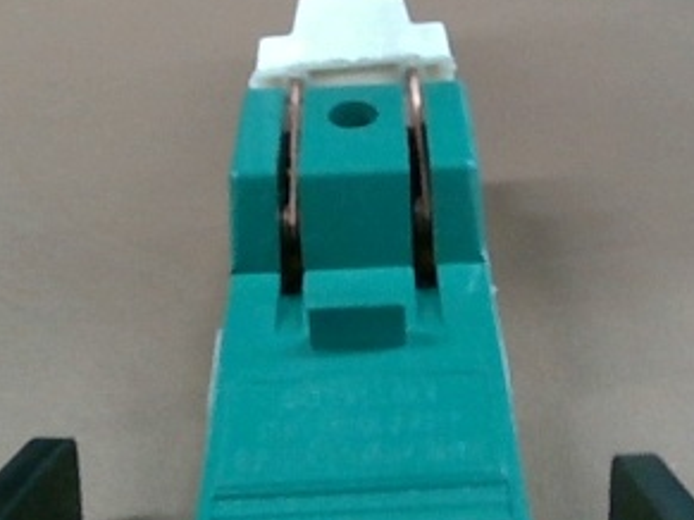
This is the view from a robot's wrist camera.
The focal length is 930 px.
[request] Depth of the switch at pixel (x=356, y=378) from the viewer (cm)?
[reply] 13.8
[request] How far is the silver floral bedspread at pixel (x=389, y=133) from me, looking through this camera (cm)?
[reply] can't see any silver floral bedspread
